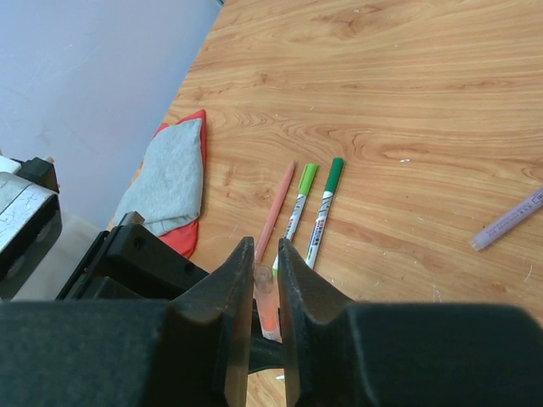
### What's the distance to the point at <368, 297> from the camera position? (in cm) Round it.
I'd estimate 31 cm.

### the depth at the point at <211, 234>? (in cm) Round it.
The point at <211, 234> sits about 48 cm away.

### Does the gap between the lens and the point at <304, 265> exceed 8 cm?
yes

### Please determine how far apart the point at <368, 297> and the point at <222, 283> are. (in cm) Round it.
Straight line: 25 cm.

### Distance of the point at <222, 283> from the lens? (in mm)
The point at <222, 283> sits about 91 mm away.

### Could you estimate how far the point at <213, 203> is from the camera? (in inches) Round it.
Roughly 20 in from the viewpoint.

